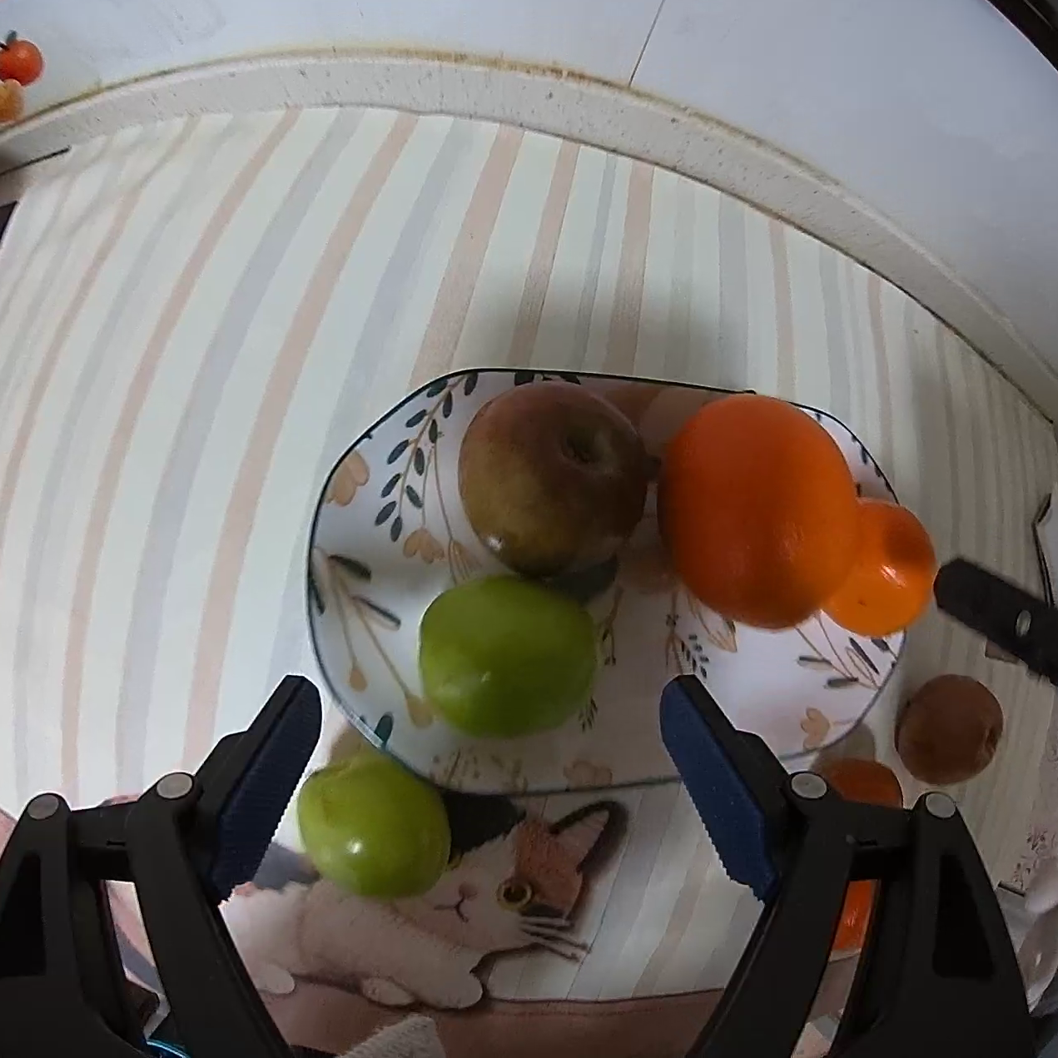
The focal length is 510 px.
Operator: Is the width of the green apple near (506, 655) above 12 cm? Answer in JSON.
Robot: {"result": false}
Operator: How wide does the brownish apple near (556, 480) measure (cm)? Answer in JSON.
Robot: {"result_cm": 6}
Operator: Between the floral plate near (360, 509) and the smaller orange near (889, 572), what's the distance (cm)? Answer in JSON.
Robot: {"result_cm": 21}
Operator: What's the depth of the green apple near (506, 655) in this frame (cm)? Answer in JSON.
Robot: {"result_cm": 14}
